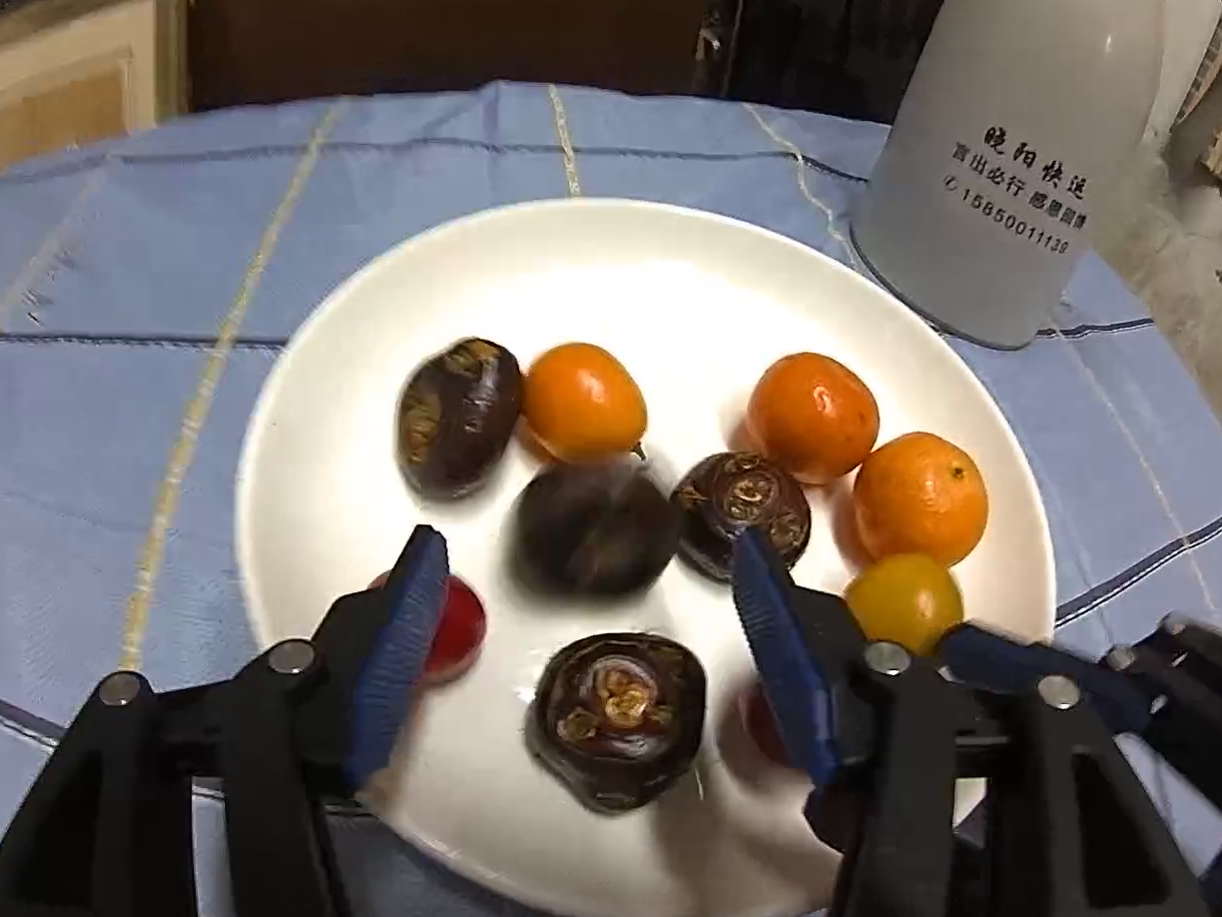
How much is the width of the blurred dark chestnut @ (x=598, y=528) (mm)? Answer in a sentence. The span of the blurred dark chestnut @ (x=598, y=528) from edge to edge is 44 mm.
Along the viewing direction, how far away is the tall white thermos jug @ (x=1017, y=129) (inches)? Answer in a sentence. From where the picture was taken, the tall white thermos jug @ (x=1017, y=129) is about 8.5 in away.
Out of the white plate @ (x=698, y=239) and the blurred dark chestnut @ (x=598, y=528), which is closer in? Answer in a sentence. Of the white plate @ (x=698, y=239) and the blurred dark chestnut @ (x=598, y=528), the camera is closer to the blurred dark chestnut.
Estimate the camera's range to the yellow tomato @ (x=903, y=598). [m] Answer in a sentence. Looking through the camera, the yellow tomato @ (x=903, y=598) is about 0.138 m away.
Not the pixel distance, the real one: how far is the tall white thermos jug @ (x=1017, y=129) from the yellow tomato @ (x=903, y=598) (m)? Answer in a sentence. The tall white thermos jug @ (x=1017, y=129) and the yellow tomato @ (x=903, y=598) are 0.226 m apart.
